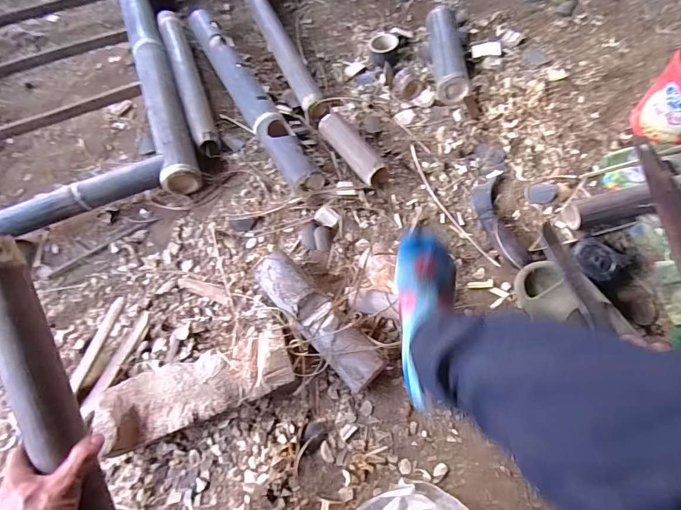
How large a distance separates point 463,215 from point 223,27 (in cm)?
86.9

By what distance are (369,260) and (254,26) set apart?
2.660 feet

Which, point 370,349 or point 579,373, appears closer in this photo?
point 579,373

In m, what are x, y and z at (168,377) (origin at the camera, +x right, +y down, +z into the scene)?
(-0.265, 0.192, 0.659)

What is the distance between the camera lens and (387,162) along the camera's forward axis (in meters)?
0.86

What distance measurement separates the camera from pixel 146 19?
1.07 metres

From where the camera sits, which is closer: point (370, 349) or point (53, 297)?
point (370, 349)

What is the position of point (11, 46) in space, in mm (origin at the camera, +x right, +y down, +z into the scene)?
(-889, -570, 1171)

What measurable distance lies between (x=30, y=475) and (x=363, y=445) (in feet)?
1.32

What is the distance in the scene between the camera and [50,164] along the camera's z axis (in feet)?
3.23

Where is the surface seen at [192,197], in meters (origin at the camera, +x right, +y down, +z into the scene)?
(-0.306, -0.120, 0.874)

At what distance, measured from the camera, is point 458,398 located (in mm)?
442

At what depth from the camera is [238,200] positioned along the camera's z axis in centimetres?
85.5

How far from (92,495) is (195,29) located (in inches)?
39.79

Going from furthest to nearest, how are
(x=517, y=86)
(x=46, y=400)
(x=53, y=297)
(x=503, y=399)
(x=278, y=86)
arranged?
(x=278, y=86) > (x=517, y=86) > (x=53, y=297) > (x=46, y=400) > (x=503, y=399)

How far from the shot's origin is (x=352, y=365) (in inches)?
24.66

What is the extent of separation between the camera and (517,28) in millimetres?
1005

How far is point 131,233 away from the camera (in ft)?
2.77

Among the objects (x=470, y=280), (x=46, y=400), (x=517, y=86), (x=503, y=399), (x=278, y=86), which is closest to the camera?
(x=503, y=399)

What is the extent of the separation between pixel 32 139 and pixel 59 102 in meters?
0.12

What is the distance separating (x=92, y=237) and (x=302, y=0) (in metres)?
0.85

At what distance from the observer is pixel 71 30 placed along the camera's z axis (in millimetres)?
1195

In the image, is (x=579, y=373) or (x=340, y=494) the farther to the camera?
(x=340, y=494)
